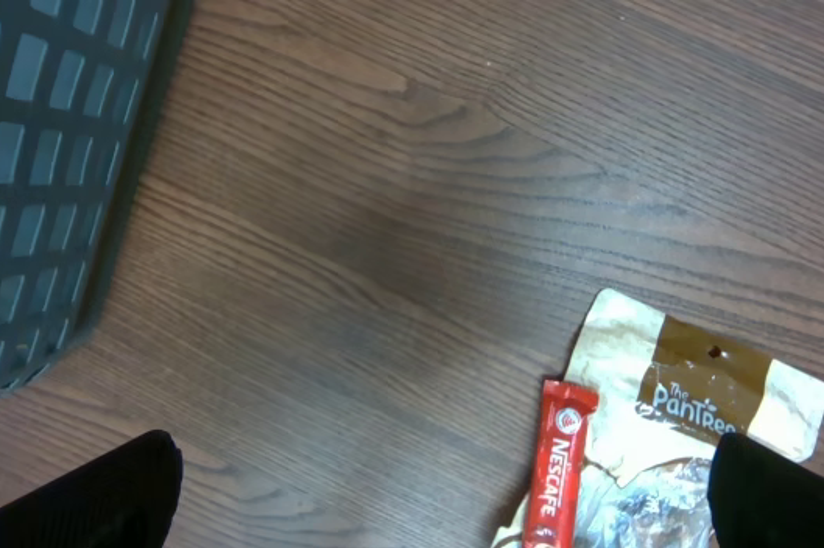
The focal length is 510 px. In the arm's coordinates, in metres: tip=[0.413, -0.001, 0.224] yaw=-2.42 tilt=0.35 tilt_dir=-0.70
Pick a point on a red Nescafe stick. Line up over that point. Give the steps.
Red Nescafe stick: pixel (570, 399)
Spot straight below the gripper: (458, 295)
Error right in the picture ≈ 0.070 m
Error up in the picture ≈ -0.060 m
Picture right, in the arm's axes = (cos(yaw), sin(yaw)) = (cos(-2.42), sin(-2.42)) = (-0.751, -0.661)
Picture up, in the arm's axes = (-sin(yaw), cos(yaw)) = (0.661, -0.751)
Move = error right × picture right + error up × picture up = 0.070 × (-0.751, -0.661) + (-0.060) × (0.661, -0.751) = (-0.092, -0.001) m
Target = tip + move = (0.413, -0.001) + (-0.092, -0.001) = (0.321, -0.002) m
Distance to move = √((-0.092)² + (-0.001)²) = 0.092 m
Lined up already (within 0.02 m)? 0.092 ≥ 0.02, so no
